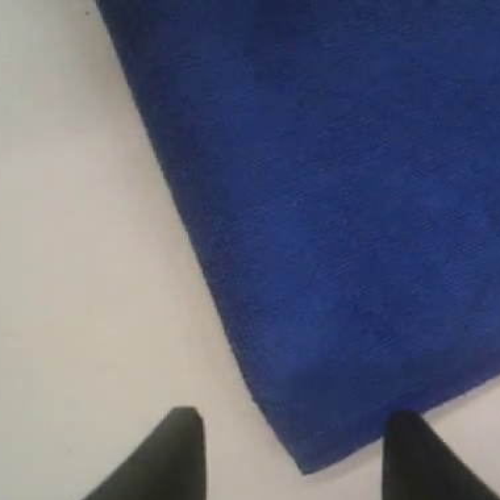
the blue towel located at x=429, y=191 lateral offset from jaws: right: 37 millimeters
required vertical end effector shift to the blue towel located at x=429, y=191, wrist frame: up: 35 millimeters
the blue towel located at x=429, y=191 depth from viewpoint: 173 millimeters
